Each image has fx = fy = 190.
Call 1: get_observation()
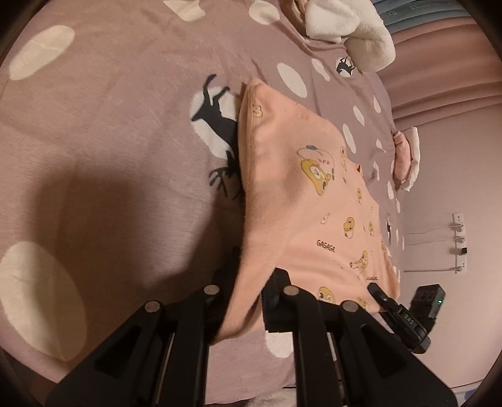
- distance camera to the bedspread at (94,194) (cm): 7.6
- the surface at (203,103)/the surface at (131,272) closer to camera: surface at (131,272)
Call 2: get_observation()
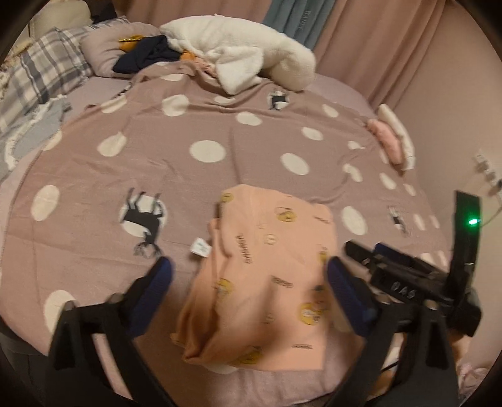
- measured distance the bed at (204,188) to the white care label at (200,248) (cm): 12.1
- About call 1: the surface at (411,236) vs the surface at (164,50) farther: surface at (411,236)
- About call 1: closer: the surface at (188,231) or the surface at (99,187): surface at (99,187)
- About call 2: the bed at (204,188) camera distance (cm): 28.4
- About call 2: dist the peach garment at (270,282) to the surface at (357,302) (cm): 10.8
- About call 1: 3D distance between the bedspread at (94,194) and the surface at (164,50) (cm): 12.8
